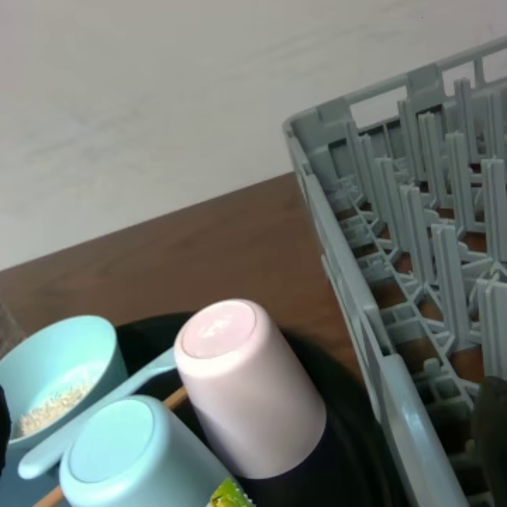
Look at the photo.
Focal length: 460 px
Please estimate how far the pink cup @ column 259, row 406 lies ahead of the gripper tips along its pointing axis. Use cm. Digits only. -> 11.5
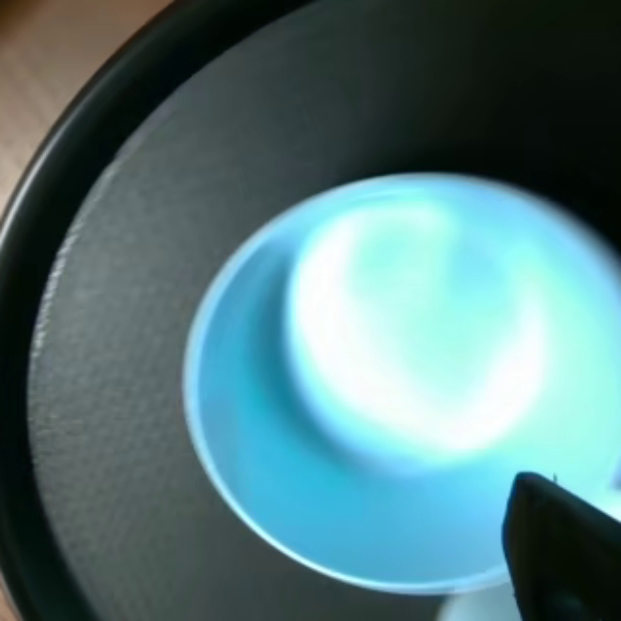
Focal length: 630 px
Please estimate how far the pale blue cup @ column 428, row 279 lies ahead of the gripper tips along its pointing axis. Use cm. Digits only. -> 11.8
